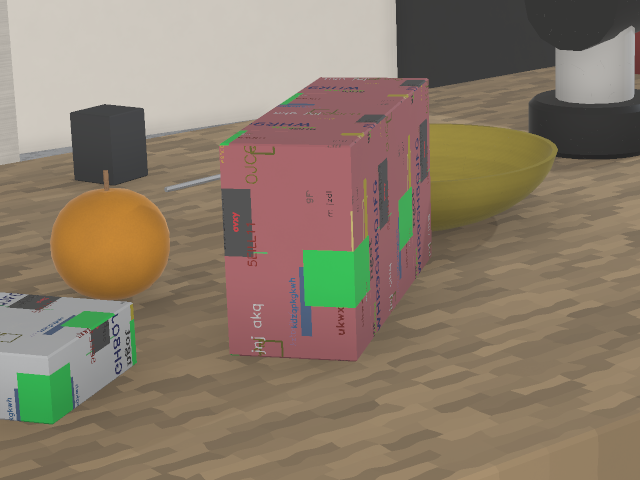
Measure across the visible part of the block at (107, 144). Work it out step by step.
True size ≈ 4.8 cm
Opposite edges: (72, 147), (145, 142)
Size in pixels = √((145 - 72)² + (147 - 142)²) = 73 px
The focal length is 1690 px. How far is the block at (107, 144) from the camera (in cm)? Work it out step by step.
Distance from the camera = focal length × true size / size in pixels = 1690 × 4.8 / 73 = 111.1 cm
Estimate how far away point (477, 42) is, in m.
4.51
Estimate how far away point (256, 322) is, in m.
0.75
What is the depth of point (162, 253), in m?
0.84
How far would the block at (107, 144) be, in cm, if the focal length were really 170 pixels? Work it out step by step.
Distance from the camera = focal length × true size / size in pixels = 170 × 4.8 / 73 = 11.2 cm
